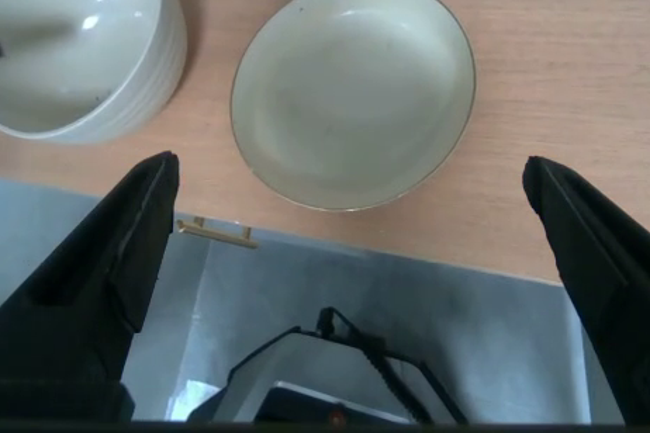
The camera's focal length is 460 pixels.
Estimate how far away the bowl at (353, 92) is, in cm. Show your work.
Actual size ≈ 15.3 cm
Endpoints: (264, 182), (442, 4)
Size in pixels = √((442 − 264)² + (182 − 4)²) = 252 px
Depth = focal length × actual size ÷ size in pixels = 460 × 15.3 ÷ 252 = 27.9 cm
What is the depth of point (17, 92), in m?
0.32
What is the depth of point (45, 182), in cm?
35.4
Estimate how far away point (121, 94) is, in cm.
26.9
